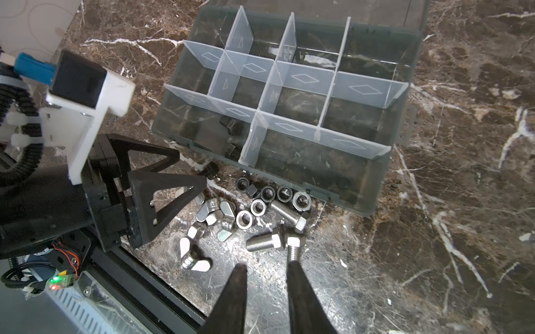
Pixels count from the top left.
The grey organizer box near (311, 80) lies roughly 0.216 metres from the fingertips.
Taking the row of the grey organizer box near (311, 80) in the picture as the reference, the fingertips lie below it.
